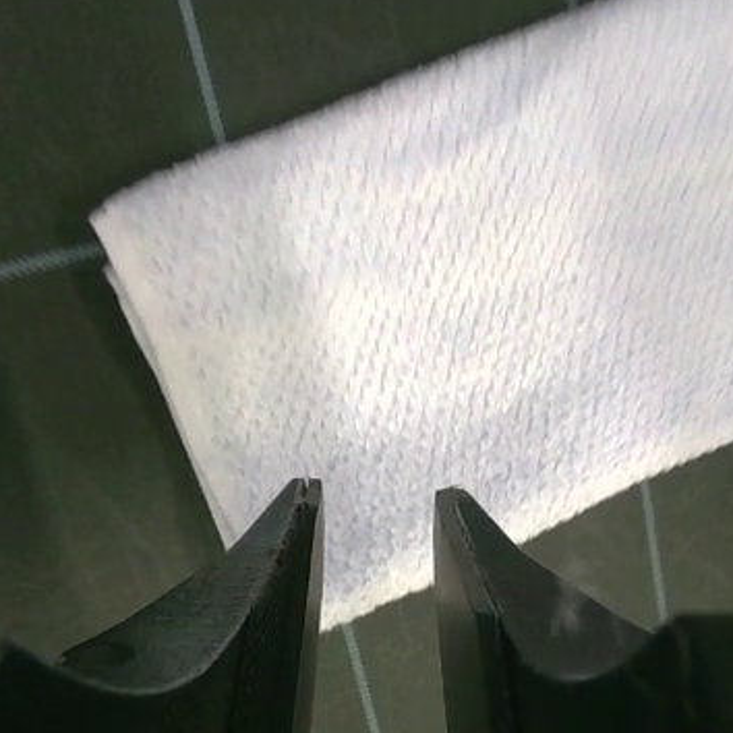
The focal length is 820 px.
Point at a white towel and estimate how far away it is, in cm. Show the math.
Location: (560, 278)
Endpoints: (483, 46), (666, 468)
Size in the image = sqrt((666 - 483)^2 + (468 - 46)^2) = 460 px
Physical size: about 13.5 cm
Distance = focal length * physical size / size in the image = 820 * 13.5 / 460 = 24.1 cm
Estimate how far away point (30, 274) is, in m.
0.203
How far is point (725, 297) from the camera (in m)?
0.247
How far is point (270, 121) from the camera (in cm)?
21.5
